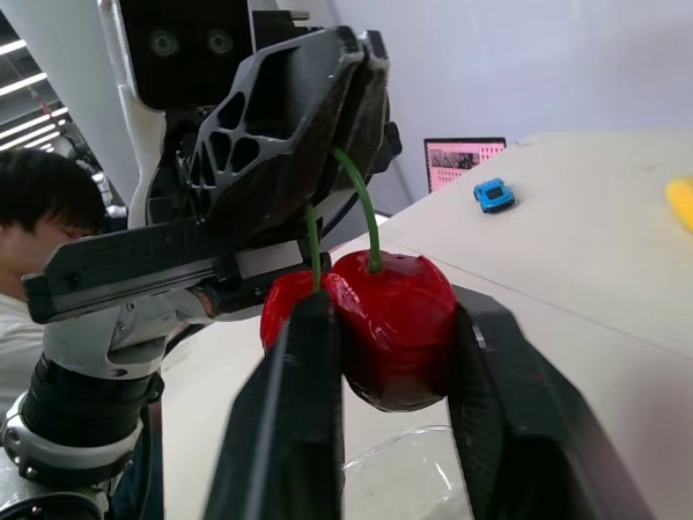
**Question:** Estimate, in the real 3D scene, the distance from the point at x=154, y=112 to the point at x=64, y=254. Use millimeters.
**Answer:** Estimated: 52 millimeters.

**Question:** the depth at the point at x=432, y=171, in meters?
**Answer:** The camera is 1.128 meters from the point at x=432, y=171.

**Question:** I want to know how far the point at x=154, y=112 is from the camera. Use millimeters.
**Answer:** Depth: 140 millimeters.

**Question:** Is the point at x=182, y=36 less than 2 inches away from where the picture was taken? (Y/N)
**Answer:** N

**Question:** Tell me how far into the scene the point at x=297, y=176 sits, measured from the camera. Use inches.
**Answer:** Maybe 3.5 inches.

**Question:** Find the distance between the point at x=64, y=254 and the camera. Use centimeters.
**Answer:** 11.6 centimeters from the camera.

